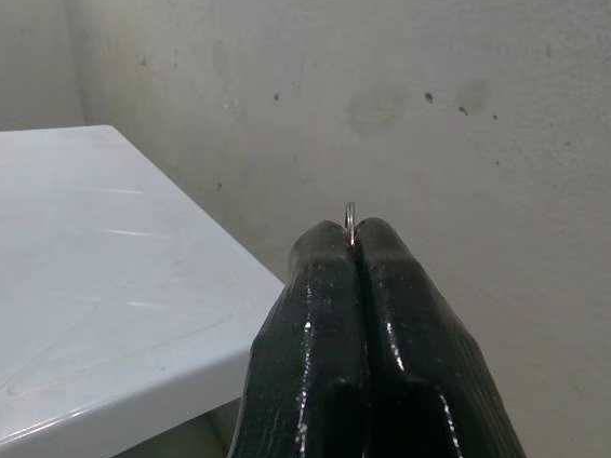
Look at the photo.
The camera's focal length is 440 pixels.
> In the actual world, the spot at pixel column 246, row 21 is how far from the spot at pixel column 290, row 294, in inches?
about 24.0 in
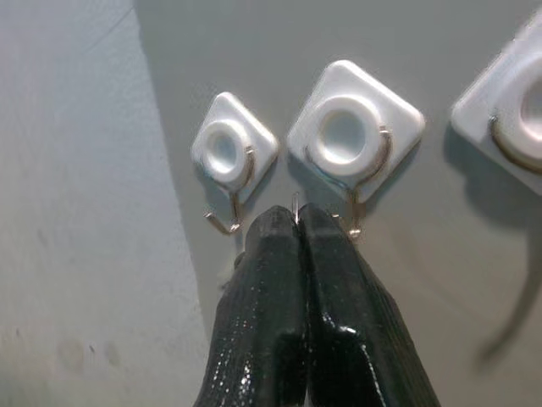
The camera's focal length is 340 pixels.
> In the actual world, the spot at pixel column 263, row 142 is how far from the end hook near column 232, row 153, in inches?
about 0.8 in
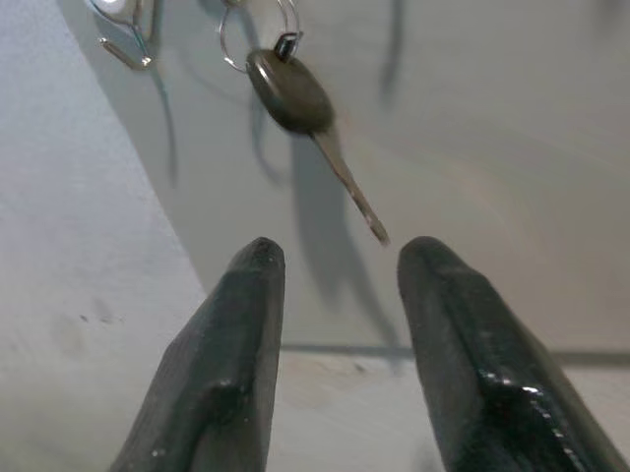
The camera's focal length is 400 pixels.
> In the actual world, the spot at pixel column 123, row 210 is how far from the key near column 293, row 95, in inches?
about 6.4 in
